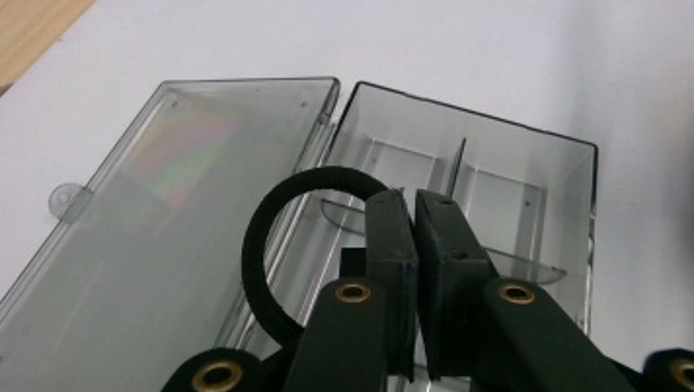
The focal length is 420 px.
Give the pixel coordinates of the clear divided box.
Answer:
[552, 174]

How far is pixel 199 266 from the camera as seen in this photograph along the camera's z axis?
0.702 feet

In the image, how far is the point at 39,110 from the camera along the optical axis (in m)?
0.261

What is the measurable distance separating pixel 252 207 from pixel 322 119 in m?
0.063

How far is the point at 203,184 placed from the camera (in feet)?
0.776

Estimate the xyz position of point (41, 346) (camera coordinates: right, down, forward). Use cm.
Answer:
(-13.7, 6.8, 19.6)

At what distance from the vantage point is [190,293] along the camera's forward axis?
0.208 m

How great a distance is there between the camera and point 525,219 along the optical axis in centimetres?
22.4

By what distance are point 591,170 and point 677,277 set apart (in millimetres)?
83

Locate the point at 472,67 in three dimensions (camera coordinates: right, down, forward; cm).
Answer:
(8.4, -8.6, 27.8)

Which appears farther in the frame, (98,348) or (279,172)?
(279,172)

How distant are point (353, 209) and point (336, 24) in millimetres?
154

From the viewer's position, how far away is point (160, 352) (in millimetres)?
194

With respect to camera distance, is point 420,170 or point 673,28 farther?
point 673,28

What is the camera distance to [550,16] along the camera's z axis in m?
0.301

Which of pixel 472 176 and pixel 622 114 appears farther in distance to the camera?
pixel 622 114

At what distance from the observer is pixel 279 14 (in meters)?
0.301

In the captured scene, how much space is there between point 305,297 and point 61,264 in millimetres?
122
